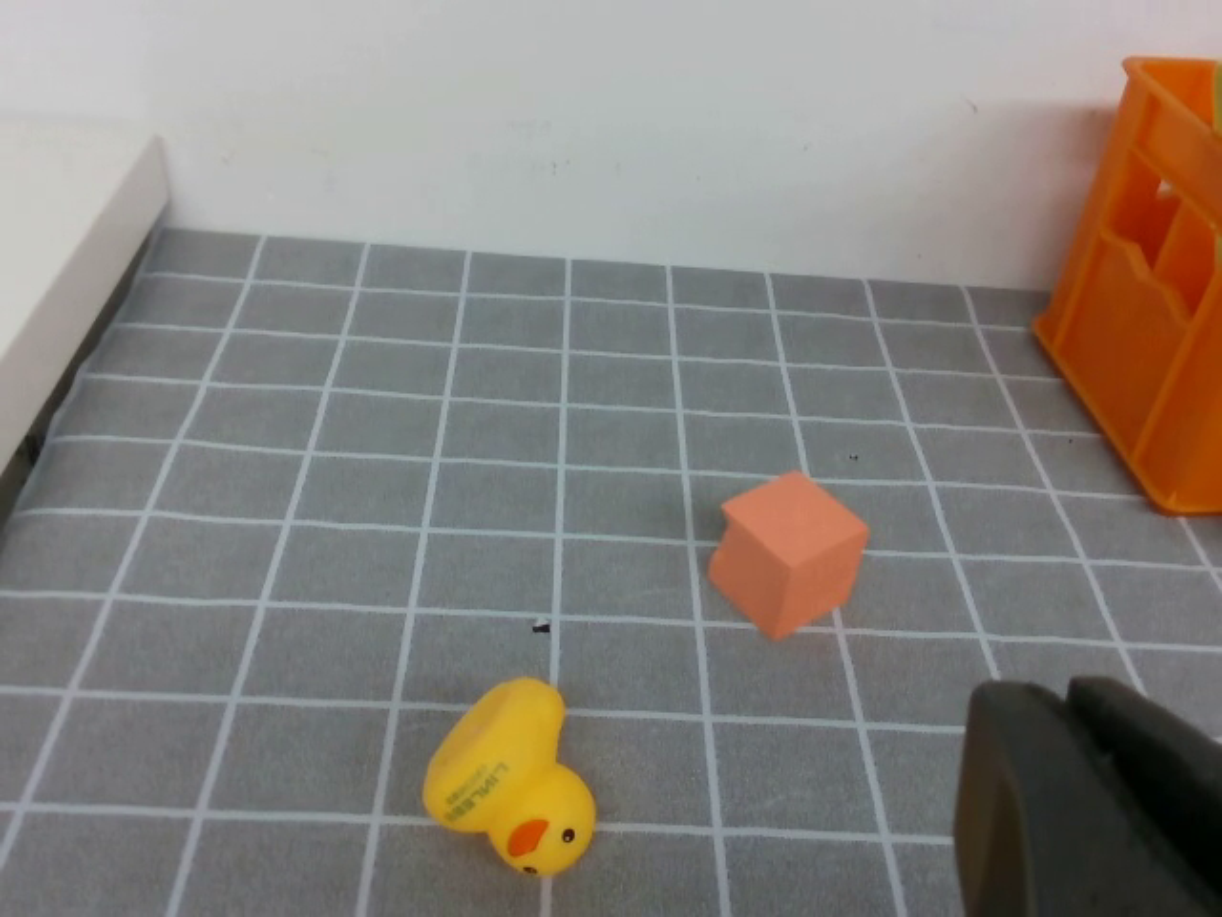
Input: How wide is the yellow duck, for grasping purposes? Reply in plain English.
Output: About 47 mm across.
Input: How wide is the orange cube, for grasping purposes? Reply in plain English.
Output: About 55 mm across.
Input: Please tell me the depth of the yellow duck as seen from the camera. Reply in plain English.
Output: 302 mm, roughly.
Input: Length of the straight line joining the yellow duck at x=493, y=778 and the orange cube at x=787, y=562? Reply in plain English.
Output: Looks like 124 mm.
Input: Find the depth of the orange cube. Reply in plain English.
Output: Somewhere near 374 mm.
